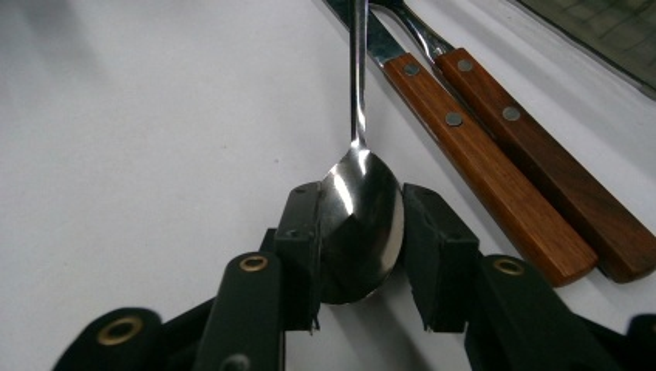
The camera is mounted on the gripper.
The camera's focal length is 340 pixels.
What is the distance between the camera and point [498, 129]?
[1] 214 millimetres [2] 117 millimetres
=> [2] 117 millimetres
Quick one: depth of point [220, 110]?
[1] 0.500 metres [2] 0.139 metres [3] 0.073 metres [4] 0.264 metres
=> [2] 0.139 metres
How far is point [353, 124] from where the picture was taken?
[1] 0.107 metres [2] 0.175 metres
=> [1] 0.107 metres
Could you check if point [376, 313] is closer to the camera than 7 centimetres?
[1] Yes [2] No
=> [2] No
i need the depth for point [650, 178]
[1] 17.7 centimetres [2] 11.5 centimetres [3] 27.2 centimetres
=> [2] 11.5 centimetres
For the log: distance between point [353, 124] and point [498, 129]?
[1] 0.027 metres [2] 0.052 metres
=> [2] 0.052 metres
